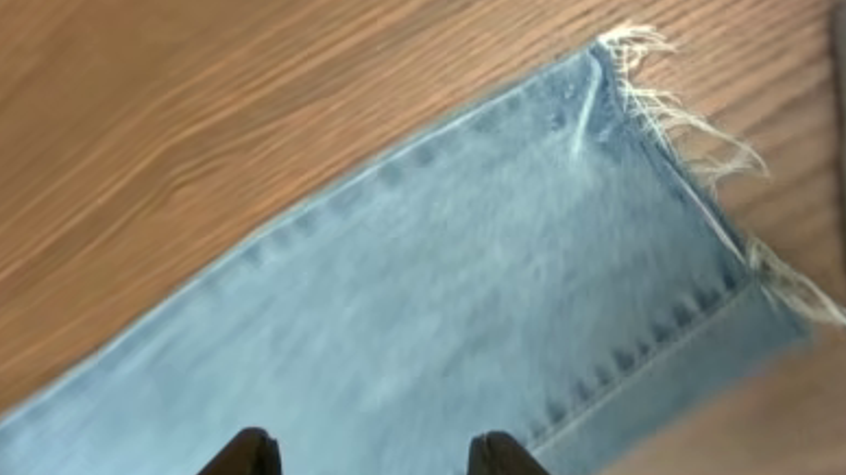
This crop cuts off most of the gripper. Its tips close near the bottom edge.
- fingertips to the jeans at [511, 288] under 44 cm?
- Yes.
